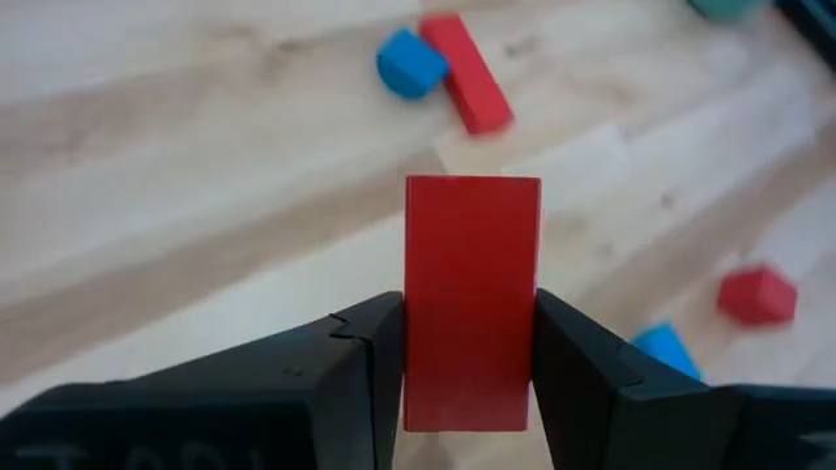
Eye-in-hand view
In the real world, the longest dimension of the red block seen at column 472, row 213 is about 2.4 inches.
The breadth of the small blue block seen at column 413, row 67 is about 1.6 inches.
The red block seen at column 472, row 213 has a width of 1.2 inches.
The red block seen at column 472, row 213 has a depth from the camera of 3.8 inches.
